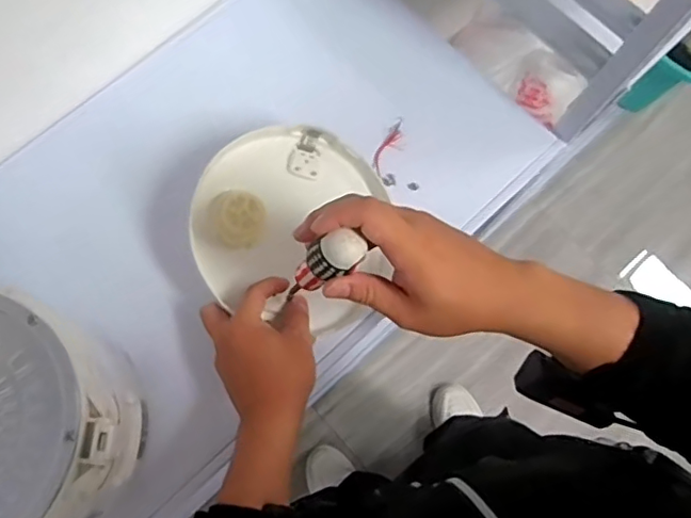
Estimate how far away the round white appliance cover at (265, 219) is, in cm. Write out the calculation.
Edge pixels: (314, 127), (315, 336)
Real size ≈ 21.0 cm
Size in pixels = √((315 - 314)² + (336 - 127)²) = 209 px
Focal length ≈ 600 px
Distance = focal length · real size / size in pixels = 600 · 21.0 / 209 = 60.3 cm
